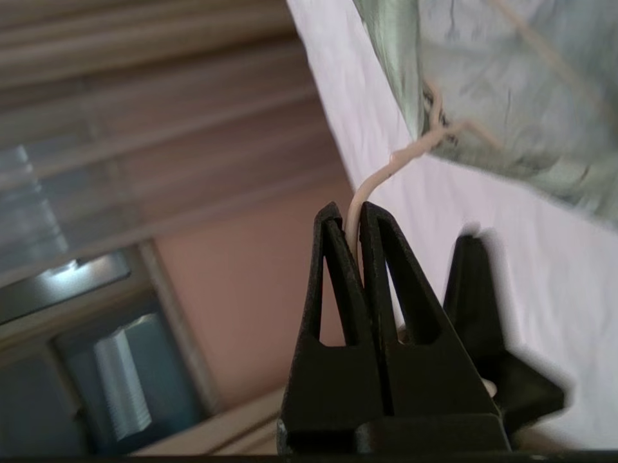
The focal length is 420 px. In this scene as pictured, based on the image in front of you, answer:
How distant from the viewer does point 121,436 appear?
130.2 cm

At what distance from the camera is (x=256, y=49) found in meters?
1.47

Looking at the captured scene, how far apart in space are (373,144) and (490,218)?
0.28m

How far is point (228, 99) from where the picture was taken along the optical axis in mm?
1426

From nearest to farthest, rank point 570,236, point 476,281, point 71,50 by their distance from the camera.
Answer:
point 476,281
point 570,236
point 71,50

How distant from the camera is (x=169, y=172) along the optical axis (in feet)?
4.38

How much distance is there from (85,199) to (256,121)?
595 millimetres

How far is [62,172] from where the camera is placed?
1.24 metres

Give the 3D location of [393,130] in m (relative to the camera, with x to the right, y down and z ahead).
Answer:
(0.134, -0.160, 0.657)

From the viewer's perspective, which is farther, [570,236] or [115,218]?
[115,218]

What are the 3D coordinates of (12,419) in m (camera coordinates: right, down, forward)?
(-0.871, 0.554, 1.241)

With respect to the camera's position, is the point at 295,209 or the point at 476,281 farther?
the point at 295,209

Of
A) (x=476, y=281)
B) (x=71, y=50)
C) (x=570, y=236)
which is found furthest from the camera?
(x=71, y=50)

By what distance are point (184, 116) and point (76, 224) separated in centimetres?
46.8

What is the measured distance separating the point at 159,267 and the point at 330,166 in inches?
26.96

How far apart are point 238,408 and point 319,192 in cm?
77.0

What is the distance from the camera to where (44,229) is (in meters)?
1.24

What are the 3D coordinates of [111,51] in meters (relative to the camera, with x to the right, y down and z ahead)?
(-0.575, -0.522, 1.223)

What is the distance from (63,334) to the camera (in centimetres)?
127.3

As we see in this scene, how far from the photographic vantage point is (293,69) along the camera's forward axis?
4.954 ft

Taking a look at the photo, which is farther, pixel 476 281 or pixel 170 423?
pixel 170 423

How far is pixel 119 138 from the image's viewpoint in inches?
50.76

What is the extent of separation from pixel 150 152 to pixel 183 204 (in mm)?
191
